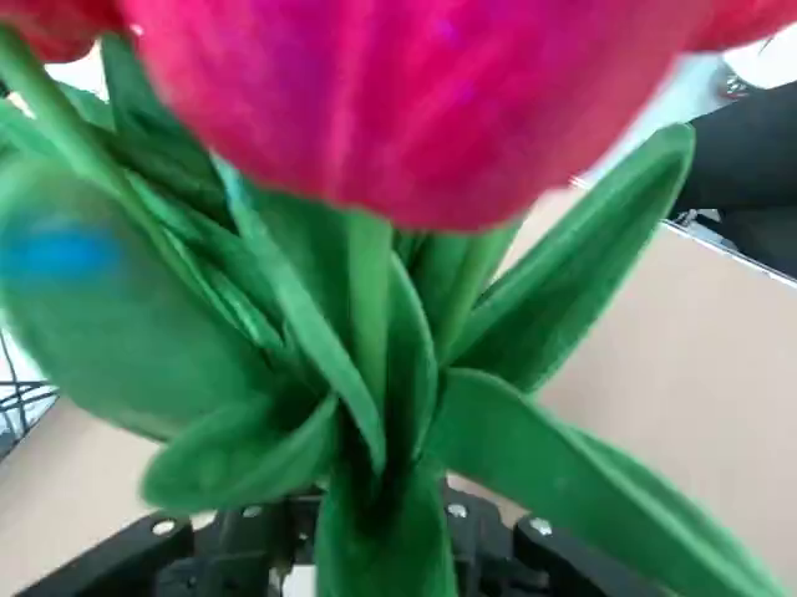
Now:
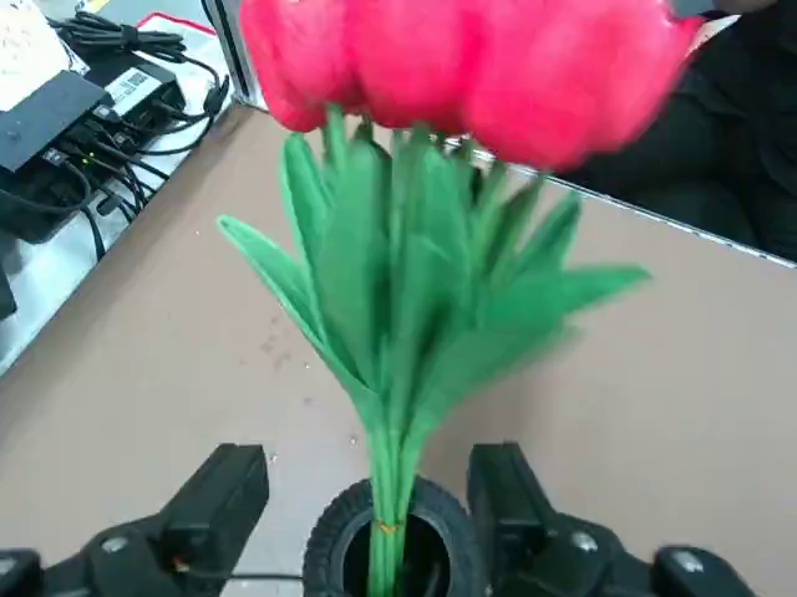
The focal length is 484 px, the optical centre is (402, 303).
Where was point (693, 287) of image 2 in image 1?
[778, 352]
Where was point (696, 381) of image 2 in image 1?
[763, 458]
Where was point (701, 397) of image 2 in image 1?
[766, 477]
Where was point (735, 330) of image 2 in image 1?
out of view
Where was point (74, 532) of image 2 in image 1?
[139, 502]
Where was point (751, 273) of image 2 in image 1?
out of view
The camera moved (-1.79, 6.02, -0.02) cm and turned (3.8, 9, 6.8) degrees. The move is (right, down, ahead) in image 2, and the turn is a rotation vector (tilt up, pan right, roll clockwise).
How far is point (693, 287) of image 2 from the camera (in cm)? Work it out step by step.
In image 1: (778, 352)
Lens distortion: small
Corrected for the turn = (778, 352) rotated by (-3.8, -9, -6.8) degrees = (675, 342)
Parallax in y = 342 - 287 = 55 px
Pixels from centre = 342 - 303 = 39 px
Depth = (focal length * move down - pixels from centre * move ahead) / parallax = (484 * 6.02 - 39 * (-0.02)) / 55 = (2913.68 - (-0.78)) / 55 = 2914.46 / 55 = 53.0 cm
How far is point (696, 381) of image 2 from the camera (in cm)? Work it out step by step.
In image 1: (763, 458)
Lens distortion: small
Corrected for the turn = (763, 458) rotated by (-3.8, -9, -6.8) degrees = (678, 440)
Parallax in y = 440 - 381 = 59 px
Pixels from centre = 440 - 303 = 137 px
Depth = (focal length * move down - pixels from centre * move ahead) / parallax = (484 * 6.02 - 137 * (-0.02)) / 59 = (2913.68 - (-2.74)) / 59 = 2916.42 / 59 = 49.4 cm
